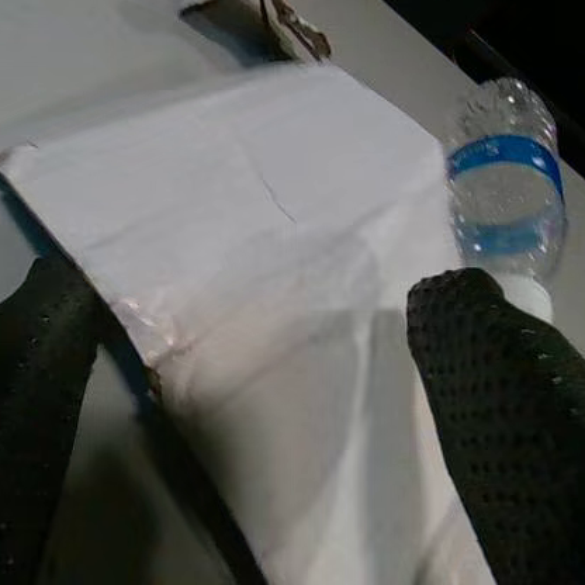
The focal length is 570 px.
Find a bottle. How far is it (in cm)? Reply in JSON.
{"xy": [506, 191], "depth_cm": 23.2}
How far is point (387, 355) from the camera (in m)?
0.11
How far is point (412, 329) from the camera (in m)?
0.10
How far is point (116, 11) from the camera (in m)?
0.19
